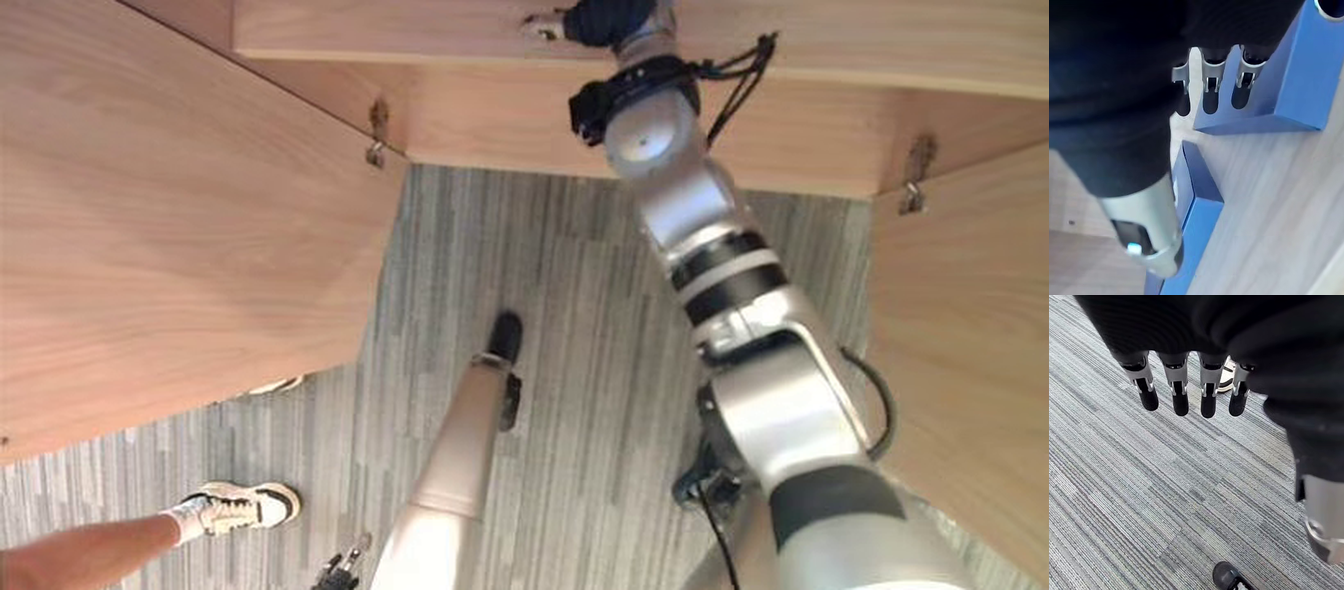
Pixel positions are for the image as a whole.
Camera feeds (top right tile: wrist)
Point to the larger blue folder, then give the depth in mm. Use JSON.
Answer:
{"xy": [1288, 80], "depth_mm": 129}

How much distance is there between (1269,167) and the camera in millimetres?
170

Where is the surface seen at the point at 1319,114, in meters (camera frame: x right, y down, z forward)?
(0.083, -0.023, 0.130)

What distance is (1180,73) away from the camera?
144 mm

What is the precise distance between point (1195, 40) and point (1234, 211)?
179 millimetres

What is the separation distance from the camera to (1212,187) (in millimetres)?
255

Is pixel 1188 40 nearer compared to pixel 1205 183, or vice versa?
pixel 1188 40

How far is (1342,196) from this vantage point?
10.6 cm

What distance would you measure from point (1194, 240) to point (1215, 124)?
15.3 centimetres

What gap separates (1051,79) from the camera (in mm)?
35

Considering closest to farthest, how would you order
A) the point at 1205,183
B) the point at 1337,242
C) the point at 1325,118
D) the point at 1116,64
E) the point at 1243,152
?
the point at 1116,64
the point at 1337,242
the point at 1325,118
the point at 1243,152
the point at 1205,183

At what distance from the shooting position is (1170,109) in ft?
0.170

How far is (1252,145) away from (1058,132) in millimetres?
185

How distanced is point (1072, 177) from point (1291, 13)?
0.487 meters

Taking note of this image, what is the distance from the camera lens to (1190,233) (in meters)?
0.231

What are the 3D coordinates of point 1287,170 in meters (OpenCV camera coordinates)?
(0.072, 0.018, 0.148)

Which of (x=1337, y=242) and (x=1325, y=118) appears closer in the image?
(x=1337, y=242)

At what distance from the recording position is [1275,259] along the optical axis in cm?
13.8
